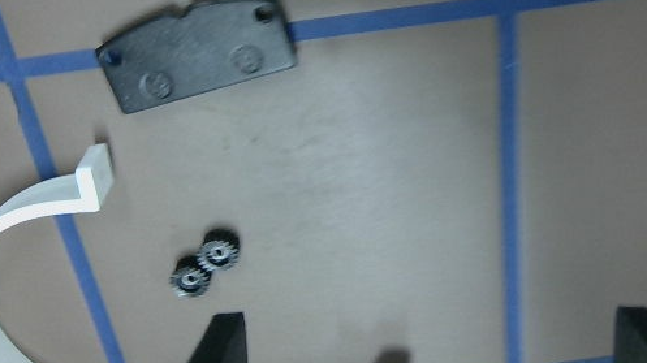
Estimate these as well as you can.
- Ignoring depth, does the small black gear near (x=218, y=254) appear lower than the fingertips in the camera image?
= no
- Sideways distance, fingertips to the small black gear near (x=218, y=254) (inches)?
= left: 4
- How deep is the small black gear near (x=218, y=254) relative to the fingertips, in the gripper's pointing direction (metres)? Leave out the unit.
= 0.17
